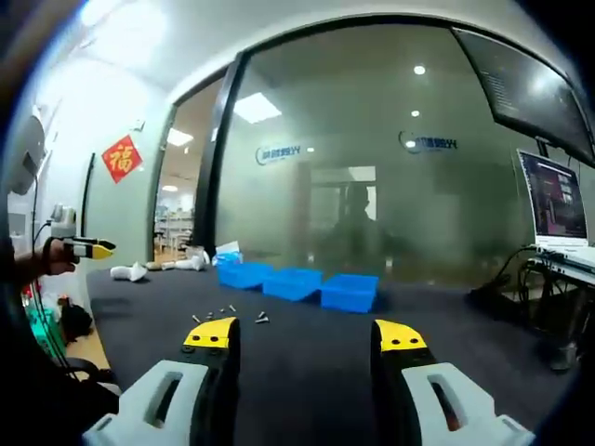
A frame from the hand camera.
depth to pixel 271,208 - 33.7 inches
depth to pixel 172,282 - 18.9 inches
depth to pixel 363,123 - 27.1 inches
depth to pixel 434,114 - 22.0 inches
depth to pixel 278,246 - 32.9 inches
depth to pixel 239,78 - 40.3 inches
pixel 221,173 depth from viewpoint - 39.8 inches
